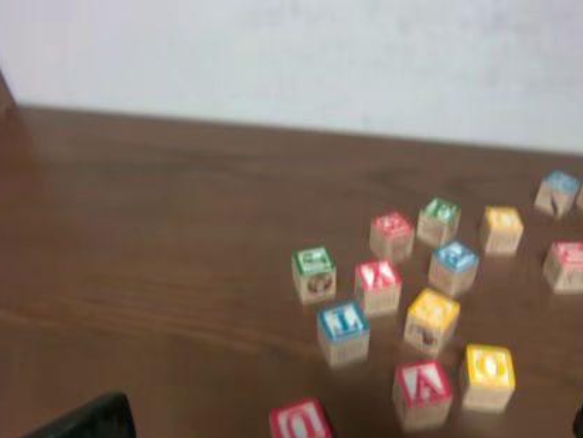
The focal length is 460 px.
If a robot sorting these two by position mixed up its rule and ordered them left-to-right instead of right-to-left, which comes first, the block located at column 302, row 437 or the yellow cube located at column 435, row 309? The block
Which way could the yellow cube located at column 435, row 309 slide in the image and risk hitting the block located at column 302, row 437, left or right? Left
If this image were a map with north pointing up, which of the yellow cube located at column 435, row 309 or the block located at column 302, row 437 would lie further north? The yellow cube
